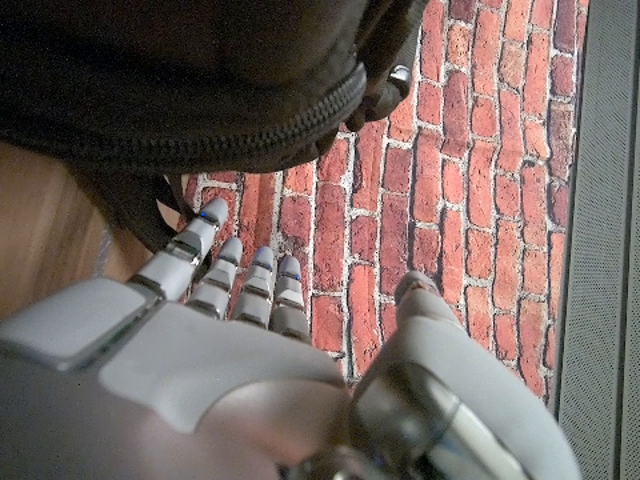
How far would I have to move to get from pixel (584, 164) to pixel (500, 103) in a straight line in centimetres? 103.2
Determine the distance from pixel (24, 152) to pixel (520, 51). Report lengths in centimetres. 93.5
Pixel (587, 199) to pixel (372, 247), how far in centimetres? 131.4
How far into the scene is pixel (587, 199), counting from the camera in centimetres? 138.8
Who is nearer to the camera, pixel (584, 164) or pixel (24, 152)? pixel (24, 152)
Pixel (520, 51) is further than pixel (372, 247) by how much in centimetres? 17.2
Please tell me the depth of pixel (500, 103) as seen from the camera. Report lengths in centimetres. 72.3
